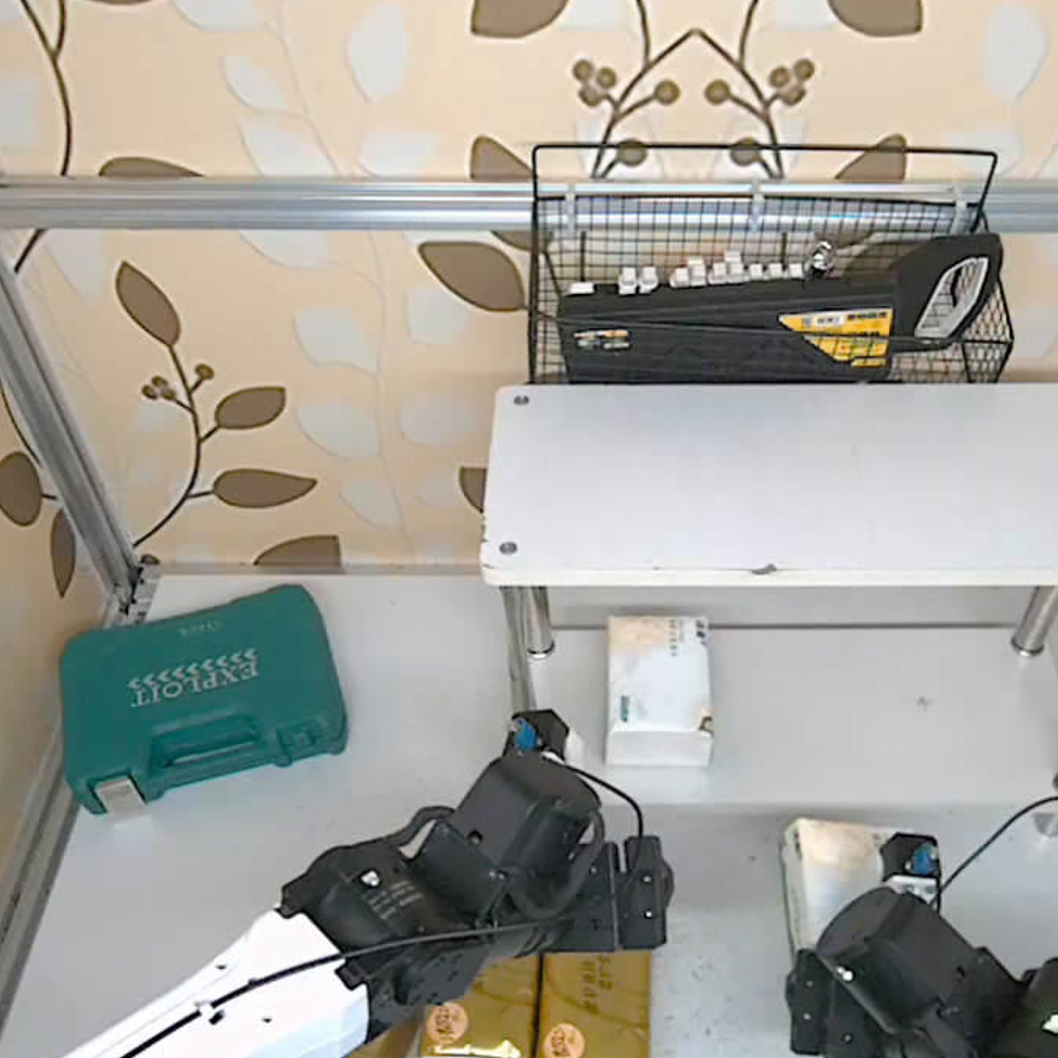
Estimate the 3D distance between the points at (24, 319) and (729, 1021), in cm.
86.8
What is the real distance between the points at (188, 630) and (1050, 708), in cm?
81.5
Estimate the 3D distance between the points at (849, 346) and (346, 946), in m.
0.577
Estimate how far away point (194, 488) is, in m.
1.193
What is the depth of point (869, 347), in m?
0.849
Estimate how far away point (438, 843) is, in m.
0.590
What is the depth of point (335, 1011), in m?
0.503
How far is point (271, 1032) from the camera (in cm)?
48.7
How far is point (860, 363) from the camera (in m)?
0.865
